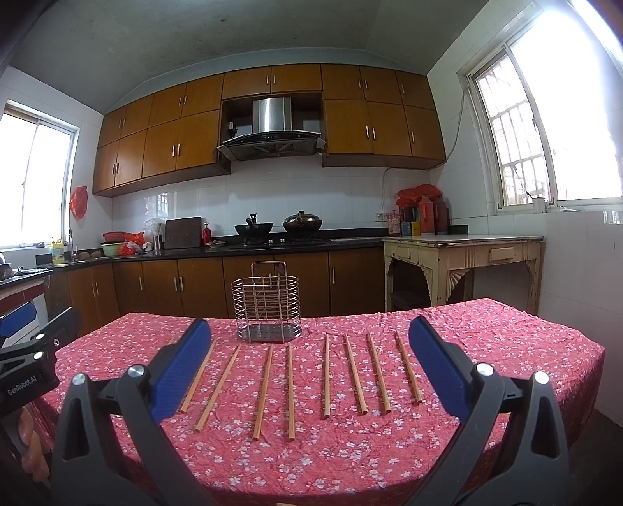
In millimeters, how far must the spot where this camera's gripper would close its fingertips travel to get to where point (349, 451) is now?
191

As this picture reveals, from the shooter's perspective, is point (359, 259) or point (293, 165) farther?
point (293, 165)

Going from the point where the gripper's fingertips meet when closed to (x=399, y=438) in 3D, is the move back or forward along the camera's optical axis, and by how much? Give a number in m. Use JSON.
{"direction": "forward", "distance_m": 0.069}

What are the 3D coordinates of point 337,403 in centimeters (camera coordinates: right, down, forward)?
(3.6, 20.4, 28.1)

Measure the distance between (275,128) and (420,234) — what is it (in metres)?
1.539

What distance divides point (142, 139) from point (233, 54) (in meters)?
1.219

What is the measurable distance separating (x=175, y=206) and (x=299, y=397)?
2.362 metres

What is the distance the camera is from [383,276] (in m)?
1.662

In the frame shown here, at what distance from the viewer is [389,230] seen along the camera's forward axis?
2130 millimetres

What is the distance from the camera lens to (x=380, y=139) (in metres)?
1.771

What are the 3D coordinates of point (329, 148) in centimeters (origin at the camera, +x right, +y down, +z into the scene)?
(14.9, -83.4, 176.1)

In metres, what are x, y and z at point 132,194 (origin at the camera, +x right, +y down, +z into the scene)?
(-2.005, -0.666, 2.079)

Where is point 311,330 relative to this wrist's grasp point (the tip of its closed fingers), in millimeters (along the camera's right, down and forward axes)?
(1, 144, 418)

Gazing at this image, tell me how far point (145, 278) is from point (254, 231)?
0.997 metres

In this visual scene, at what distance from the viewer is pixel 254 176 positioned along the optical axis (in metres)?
2.121

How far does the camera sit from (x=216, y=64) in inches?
65.08

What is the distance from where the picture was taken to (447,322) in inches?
20.08

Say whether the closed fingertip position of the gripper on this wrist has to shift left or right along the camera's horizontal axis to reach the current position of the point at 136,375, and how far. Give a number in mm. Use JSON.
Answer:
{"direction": "left", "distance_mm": 63}

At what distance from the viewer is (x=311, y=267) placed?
5.364ft

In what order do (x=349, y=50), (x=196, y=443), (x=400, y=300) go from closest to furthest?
(x=196, y=443) < (x=400, y=300) < (x=349, y=50)

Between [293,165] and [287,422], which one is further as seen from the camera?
[293,165]

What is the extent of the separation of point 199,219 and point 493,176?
8.307 ft

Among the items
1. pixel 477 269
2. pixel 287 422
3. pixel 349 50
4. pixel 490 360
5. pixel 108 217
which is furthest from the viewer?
pixel 108 217

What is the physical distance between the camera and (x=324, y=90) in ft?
5.631

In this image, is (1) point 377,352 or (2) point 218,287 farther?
(2) point 218,287

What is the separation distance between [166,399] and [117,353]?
494 mm

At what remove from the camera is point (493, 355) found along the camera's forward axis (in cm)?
31.4
